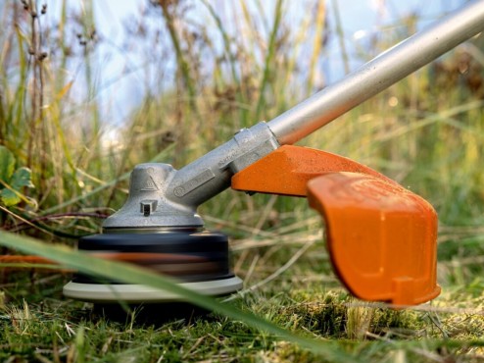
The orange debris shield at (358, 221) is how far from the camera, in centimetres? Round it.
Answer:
65 cm.
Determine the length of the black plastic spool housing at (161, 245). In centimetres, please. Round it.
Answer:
11 cm.
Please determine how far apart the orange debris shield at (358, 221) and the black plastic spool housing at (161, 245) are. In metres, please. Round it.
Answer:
0.16 m.
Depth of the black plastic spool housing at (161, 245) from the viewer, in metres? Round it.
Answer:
0.70 m.
